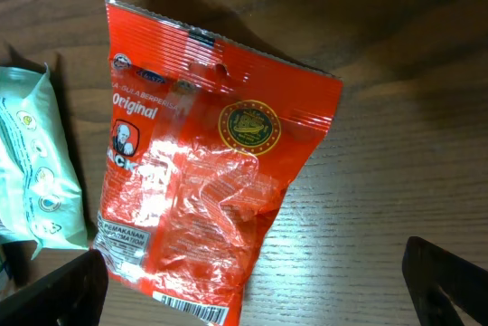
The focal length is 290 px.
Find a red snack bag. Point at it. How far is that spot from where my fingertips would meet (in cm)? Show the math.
Where the fingertips would meet: at (247, 269), depth ≈ 9.5 cm
Red snack bag: at (225, 111), depth ≈ 13.6 cm
Forward = object depth - fingertip depth = 13.6 - 9.5 = 4.1 cm
Right of the fingertips ≈ -1.0 cm
Down from the fingertips ≈ -5.8 cm
Total distance = √(forward² + right² + down²) = √(4.1² + (-1.0)² + (-5.8)²) = 7.2 cm
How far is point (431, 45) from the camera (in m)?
0.128
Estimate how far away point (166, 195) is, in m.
0.146
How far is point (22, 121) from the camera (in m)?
0.173
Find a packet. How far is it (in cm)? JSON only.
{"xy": [26, 191], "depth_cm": 18.9}
